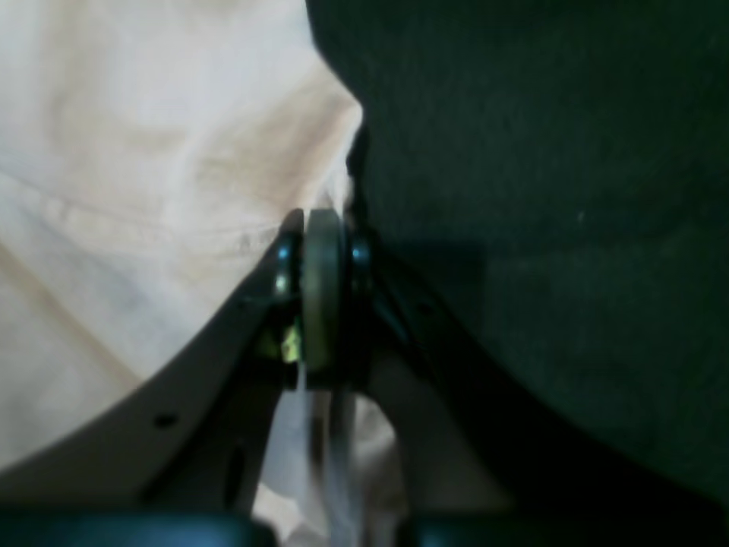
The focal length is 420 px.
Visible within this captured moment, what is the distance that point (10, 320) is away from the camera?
15.4 centimetres

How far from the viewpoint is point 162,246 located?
5.21 inches

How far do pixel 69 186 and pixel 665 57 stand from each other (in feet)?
0.650

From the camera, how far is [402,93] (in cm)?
13.7

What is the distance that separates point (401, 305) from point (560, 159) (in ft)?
0.290

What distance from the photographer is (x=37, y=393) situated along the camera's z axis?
0.158 m

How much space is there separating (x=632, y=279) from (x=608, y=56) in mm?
71

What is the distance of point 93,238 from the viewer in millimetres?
133

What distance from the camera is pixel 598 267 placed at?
14.3 cm

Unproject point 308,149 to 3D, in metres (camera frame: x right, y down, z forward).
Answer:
(-0.018, -0.039, 0.131)

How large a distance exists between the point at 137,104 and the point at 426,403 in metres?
0.140

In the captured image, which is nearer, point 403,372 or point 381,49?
point 403,372

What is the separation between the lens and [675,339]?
14.6 cm

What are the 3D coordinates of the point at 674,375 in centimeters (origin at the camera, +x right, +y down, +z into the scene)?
(10.4, 3.4, 14.8)

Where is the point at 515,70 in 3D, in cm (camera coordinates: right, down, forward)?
(4.7, -6.4, 13.5)

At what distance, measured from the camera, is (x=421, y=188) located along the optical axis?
0.462 ft

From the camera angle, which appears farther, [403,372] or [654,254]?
[654,254]

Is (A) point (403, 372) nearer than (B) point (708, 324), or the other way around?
(A) point (403, 372)

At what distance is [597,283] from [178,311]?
0.456 ft

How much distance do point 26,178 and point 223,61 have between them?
8.4 cm

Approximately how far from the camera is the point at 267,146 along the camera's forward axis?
129 mm
